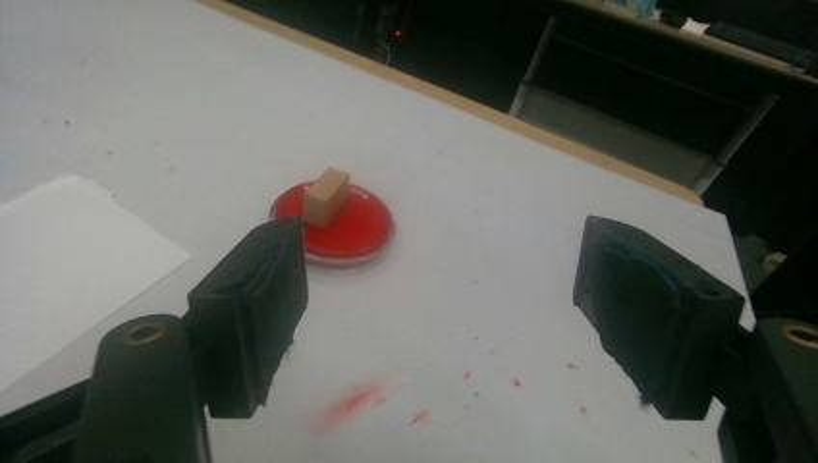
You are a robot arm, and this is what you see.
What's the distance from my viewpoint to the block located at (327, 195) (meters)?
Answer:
roughly 0.245 m
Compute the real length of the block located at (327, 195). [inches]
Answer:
roughly 1.6 in
